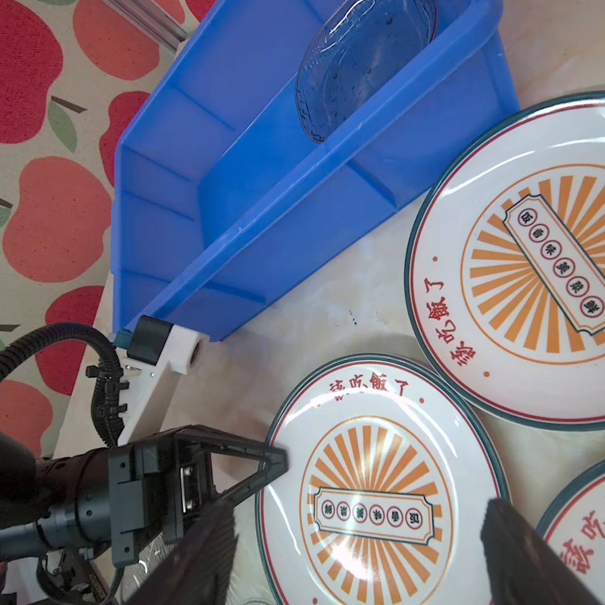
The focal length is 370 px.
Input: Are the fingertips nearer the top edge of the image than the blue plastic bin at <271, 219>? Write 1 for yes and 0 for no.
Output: 0.
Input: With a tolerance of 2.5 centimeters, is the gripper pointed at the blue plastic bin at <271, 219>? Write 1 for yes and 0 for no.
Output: 0
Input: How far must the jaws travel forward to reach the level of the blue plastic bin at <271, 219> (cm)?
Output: Approx. 18.1 centimeters.
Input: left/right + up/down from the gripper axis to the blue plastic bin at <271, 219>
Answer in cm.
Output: Left: 5.3 centimeters and up: 2.6 centimeters.
